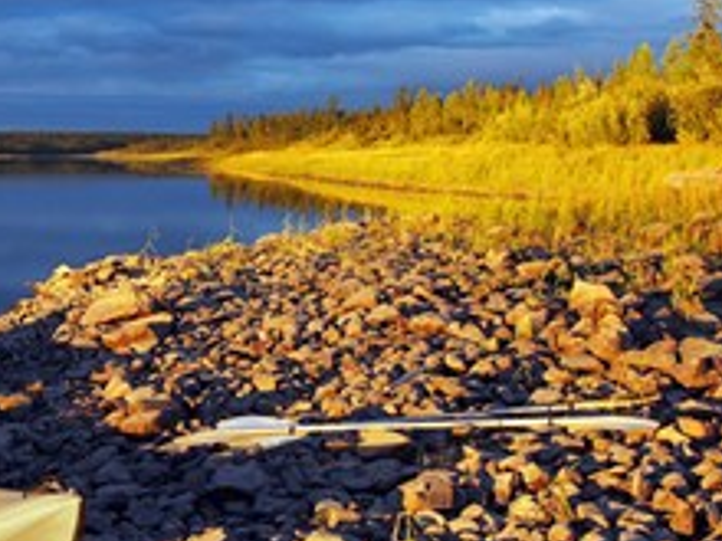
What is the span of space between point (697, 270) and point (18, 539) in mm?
8714

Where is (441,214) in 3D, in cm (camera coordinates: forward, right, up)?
(2279, 131, 93)

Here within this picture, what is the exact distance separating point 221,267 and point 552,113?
4013 cm

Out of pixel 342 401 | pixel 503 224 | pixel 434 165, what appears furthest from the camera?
pixel 434 165

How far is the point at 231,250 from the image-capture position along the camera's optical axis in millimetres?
21220

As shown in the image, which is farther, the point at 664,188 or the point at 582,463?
the point at 664,188

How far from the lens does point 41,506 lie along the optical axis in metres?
8.07

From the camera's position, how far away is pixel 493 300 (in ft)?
46.2

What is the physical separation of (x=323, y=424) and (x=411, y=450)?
728mm

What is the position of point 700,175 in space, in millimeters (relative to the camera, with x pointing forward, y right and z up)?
(24866, 5963, 1684)

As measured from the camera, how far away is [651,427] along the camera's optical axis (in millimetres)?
9964

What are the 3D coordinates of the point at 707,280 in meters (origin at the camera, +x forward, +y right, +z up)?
(14.18, 3.47, -0.11)

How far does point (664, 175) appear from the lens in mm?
26878

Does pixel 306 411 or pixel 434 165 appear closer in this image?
pixel 306 411

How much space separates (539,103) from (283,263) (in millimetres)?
47748

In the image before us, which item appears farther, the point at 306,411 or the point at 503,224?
the point at 503,224

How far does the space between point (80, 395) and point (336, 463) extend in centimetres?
460

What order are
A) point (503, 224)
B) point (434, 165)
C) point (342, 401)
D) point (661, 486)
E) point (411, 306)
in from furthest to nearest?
1. point (434, 165)
2. point (503, 224)
3. point (411, 306)
4. point (342, 401)
5. point (661, 486)

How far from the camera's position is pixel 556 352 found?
12337 millimetres

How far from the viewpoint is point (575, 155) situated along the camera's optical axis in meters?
40.2

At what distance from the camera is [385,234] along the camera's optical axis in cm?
2065

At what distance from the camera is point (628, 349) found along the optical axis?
1190 centimetres

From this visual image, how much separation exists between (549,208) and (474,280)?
5943mm
